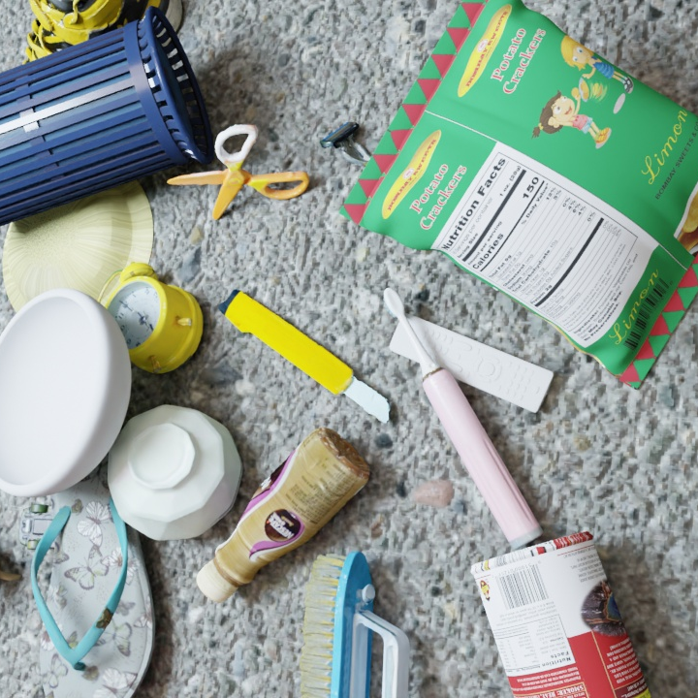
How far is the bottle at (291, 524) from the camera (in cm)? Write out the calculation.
Opposite edges: (203, 593), (352, 445)
True span across the line of sight: about 16.9 cm
Apparent span = sqrt((352 - 203)^2 + (593 - 445)^2) = 210 px
Focal length: about 890 px
Distance = focal length * true span / apparent span = 890 * 16.9 / 210 = 71.6 cm
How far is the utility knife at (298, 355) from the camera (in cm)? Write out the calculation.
Opposite edges: (225, 300), (390, 410)
True span across the line of sight: about 16.8 cm
Apparent span = sqrt((390 - 225)^2 + (410 - 300)^2) = 198 px
Distance = focal length * true span / apparent span = 890 * 16.8 / 198 = 75.5 cm
